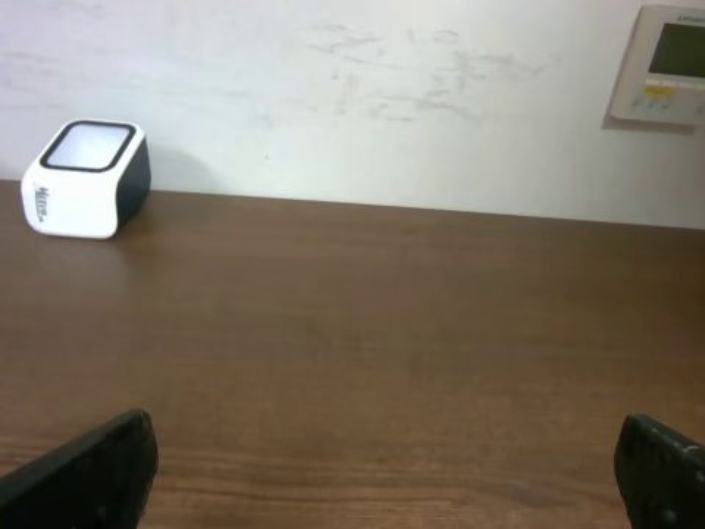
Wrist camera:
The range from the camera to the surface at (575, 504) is 26.6 cm.
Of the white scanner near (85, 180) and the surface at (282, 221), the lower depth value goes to the white scanner near (85, 180).
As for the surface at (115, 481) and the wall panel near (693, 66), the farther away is the wall panel near (693, 66).
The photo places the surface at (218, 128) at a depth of 59.7 cm.
